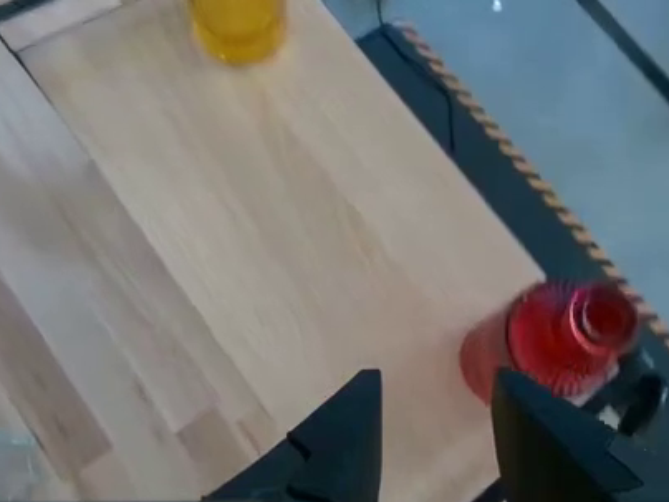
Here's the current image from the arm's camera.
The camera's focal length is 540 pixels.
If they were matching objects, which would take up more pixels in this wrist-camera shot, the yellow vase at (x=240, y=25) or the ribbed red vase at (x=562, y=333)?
The ribbed red vase
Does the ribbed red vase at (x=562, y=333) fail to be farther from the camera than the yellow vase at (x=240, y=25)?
Yes
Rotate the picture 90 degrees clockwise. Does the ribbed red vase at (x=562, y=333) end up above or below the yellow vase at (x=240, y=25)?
Below
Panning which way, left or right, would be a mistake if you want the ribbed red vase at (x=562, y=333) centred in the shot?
Left
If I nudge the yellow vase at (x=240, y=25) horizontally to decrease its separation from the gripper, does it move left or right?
Right
